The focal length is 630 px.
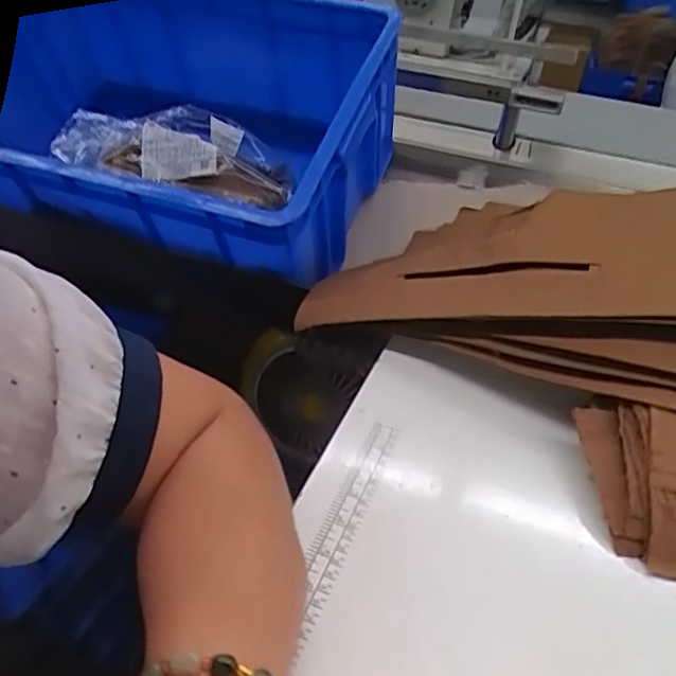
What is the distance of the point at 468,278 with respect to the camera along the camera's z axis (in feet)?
1.820

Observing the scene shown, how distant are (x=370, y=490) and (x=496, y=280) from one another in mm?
224

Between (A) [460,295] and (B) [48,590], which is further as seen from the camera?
(B) [48,590]

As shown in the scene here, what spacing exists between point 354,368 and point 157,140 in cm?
36.9

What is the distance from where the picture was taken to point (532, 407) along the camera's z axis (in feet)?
1.643

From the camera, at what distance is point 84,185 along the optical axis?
64.6cm

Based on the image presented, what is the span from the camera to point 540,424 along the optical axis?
0.491 meters

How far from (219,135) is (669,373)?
56.1 cm

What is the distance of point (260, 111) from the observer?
33.81 inches

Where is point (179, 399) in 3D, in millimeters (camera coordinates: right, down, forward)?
(-87, 34, 346)

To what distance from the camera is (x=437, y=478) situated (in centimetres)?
51.1

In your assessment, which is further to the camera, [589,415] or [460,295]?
[460,295]

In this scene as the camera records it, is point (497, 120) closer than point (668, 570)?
No

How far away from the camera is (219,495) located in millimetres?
322

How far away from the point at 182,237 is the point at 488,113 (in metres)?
0.472

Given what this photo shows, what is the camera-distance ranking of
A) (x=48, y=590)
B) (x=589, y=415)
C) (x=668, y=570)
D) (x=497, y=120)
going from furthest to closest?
(x=497, y=120) > (x=48, y=590) > (x=589, y=415) > (x=668, y=570)

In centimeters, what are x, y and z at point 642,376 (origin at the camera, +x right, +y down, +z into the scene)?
(22.0, 2.8, 45.8)

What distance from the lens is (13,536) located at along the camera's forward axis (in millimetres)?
282

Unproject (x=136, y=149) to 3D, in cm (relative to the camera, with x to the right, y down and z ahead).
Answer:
(-23.6, -22.0, 73.9)

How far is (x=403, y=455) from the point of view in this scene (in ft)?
1.691

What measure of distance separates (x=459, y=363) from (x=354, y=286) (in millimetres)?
130

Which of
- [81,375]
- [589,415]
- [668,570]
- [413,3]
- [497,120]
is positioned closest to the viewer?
[81,375]

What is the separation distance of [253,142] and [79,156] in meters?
0.206
